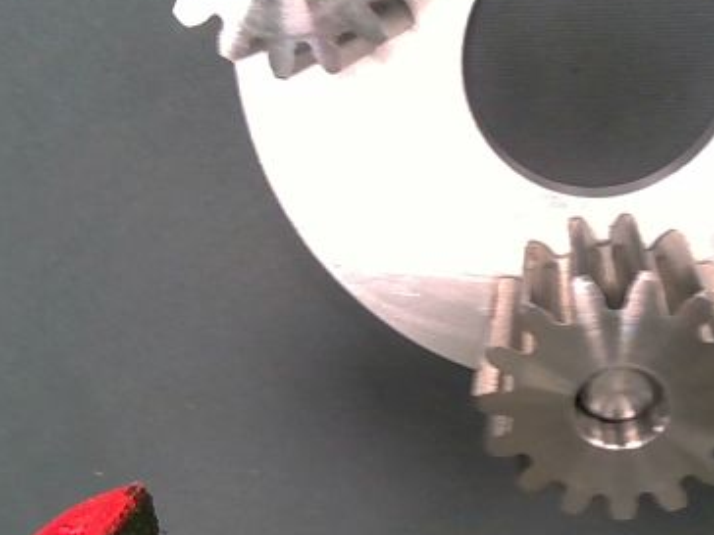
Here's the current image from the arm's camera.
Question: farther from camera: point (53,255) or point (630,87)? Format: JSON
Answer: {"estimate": "point (53,255)"}

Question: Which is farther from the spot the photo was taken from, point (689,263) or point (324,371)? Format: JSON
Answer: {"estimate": "point (324,371)"}

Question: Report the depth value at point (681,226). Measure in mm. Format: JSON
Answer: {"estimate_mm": 140}

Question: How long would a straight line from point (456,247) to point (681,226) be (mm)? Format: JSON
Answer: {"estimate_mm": 45}

